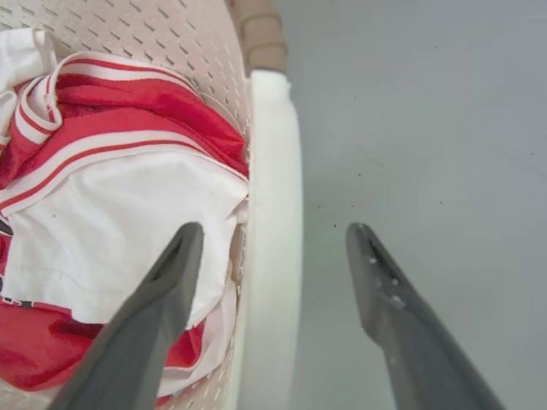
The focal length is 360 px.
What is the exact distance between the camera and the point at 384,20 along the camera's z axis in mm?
258

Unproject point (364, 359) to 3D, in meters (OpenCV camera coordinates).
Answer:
(0.062, 0.106, 0.246)

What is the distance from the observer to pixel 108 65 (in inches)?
8.79

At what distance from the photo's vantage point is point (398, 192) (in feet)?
0.834

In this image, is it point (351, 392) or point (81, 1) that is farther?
point (351, 392)

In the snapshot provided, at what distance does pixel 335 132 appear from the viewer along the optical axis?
25.7 cm

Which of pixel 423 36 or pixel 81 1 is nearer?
pixel 81 1

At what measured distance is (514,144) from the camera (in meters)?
0.253

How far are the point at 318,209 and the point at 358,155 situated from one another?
0.153ft

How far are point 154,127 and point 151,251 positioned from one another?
0.233 feet

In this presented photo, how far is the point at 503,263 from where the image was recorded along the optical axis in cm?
24.9

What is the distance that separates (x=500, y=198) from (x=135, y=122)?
0.803 feet

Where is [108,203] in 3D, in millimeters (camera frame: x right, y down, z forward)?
(-96, -1, 207)

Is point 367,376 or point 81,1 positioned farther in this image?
point 367,376

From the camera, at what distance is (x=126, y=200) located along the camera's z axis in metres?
0.208

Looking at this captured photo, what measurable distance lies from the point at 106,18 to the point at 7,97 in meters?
0.081

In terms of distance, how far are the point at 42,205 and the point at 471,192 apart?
0.277 metres

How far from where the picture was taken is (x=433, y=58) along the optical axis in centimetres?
25.7

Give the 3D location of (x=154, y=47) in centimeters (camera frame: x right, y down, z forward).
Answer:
(-6.8, -9.0, 20.7)

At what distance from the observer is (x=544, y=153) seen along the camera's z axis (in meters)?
0.252

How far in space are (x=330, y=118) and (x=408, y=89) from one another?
0.191 ft
